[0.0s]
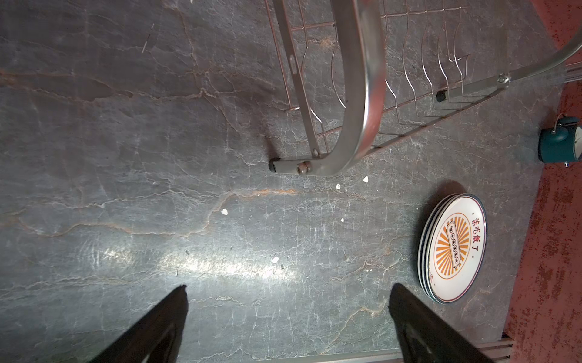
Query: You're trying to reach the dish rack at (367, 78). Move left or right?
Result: right
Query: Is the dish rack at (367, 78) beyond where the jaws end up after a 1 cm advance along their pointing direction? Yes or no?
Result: yes
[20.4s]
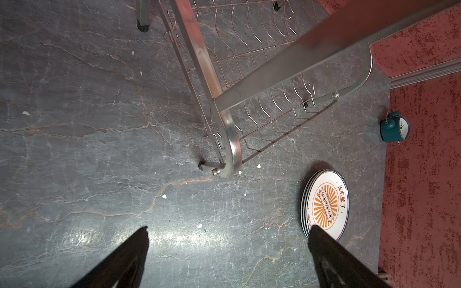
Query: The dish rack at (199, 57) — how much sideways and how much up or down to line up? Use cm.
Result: left 2.2 cm, up 8.7 cm
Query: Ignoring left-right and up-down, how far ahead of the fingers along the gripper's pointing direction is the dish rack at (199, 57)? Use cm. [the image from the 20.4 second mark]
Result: 8.9 cm
